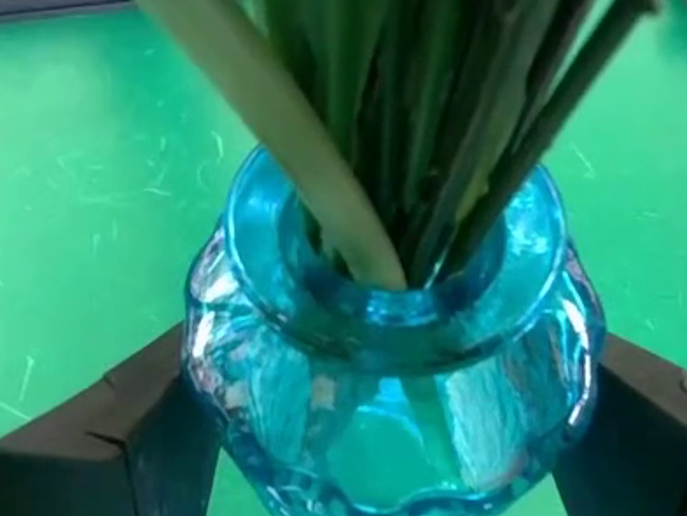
<question>which of point <280, 341> and point <67, 224> does the camera see from farther away</question>
<answer>point <67, 224></answer>
<question>Depth to point <551, 497>, please. (in centimetres)</question>
<answer>20.7 cm</answer>
<question>Of point <665, 153> and point <95, 410>, which lies nearer to the camera?</question>
<answer>point <95, 410></answer>
